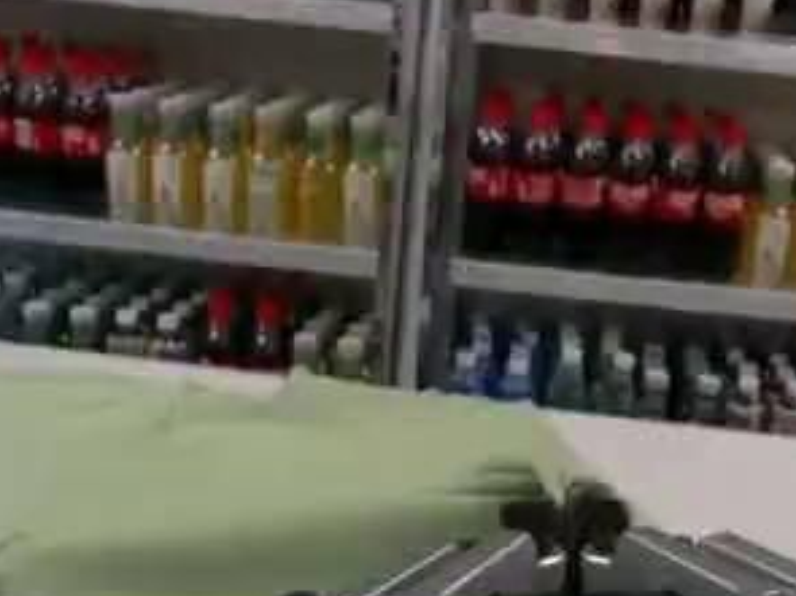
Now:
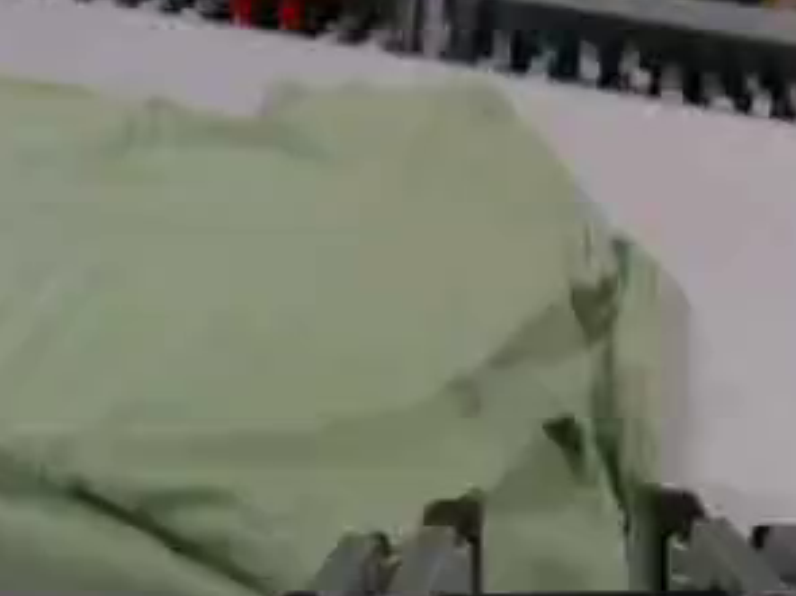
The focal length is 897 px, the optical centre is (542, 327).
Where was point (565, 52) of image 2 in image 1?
[545, 336]
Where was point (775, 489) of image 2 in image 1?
out of view
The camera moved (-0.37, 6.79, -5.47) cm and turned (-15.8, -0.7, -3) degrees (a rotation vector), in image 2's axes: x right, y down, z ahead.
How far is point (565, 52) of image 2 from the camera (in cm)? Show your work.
Same point in image 1: (545, 336)
Lens distortion: small
With the camera's turn undone = (545, 336) rotated by (15.8, 0.7, 3) degrees = (563, 83)
Parallax in y = 83 - 52 = 31 px
Pixels from centre = 83 - 327 = -244 px
Depth = (focal length · move down - pixels from centre · move ahead) / parallax = (897 · 6.79 - (-244) · (-5.47)) / 31 = (6090.63 - 1334.68) / 31 = 4755.95 / 31 = 153.4 cm
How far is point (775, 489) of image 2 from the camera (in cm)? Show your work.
Same point in image 1: out of view, so can't triangulate
Depth ≈ 34.3 cm
